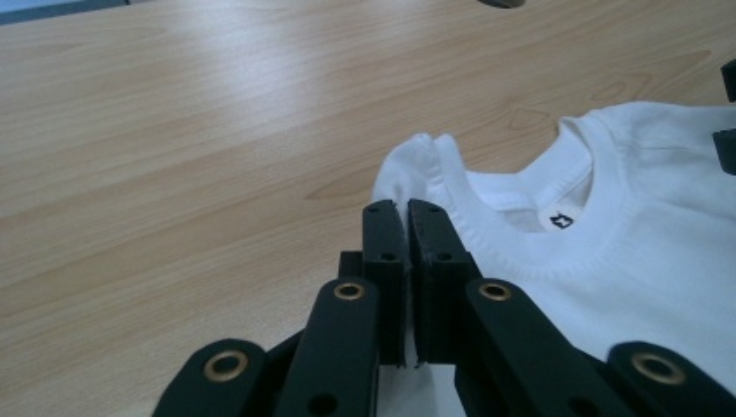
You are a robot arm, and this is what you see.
Depth estimate for point (542,26), please. Give it in inches. Number only.
Answer: 11.3
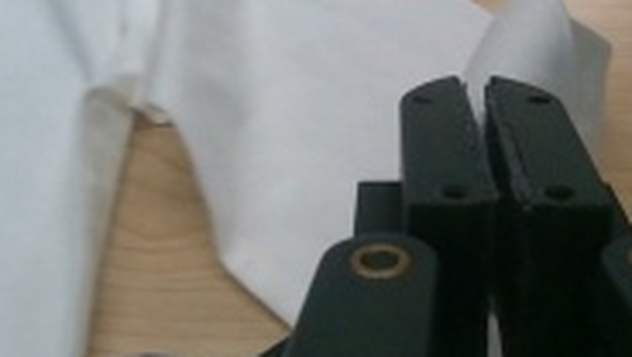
Depth estimate for point (73,255), please. Give it in inches. Number only.
Answer: 8.7
